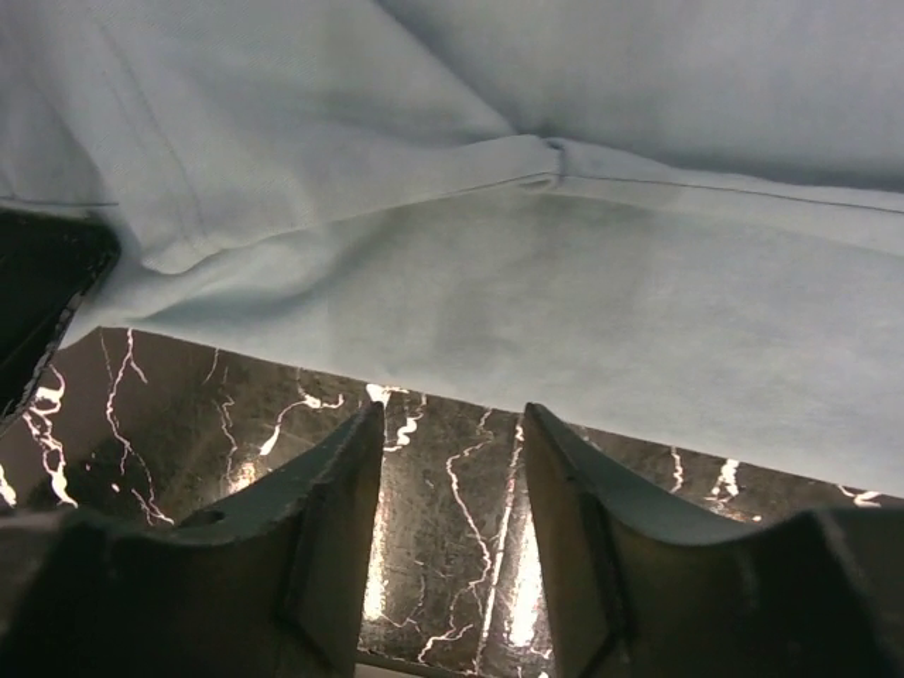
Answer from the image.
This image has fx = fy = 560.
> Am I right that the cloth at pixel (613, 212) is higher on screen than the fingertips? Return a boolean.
True
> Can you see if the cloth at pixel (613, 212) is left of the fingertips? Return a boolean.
False
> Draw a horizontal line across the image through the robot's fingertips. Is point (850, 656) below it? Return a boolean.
True
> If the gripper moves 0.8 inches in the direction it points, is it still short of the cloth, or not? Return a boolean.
True
